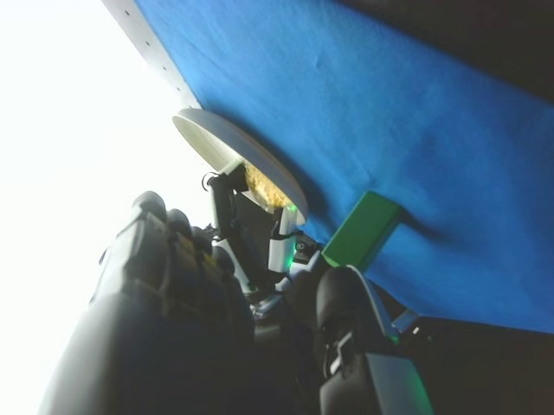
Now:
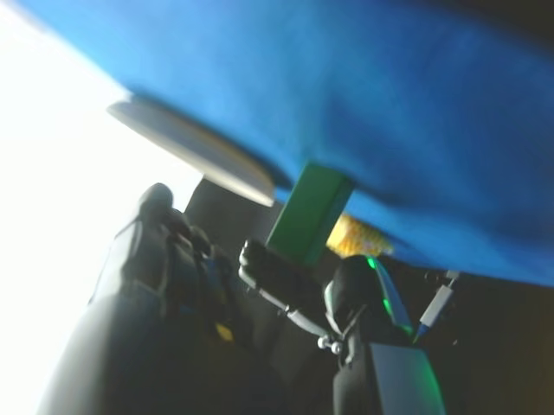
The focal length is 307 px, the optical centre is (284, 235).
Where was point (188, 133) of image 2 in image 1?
[253, 150]
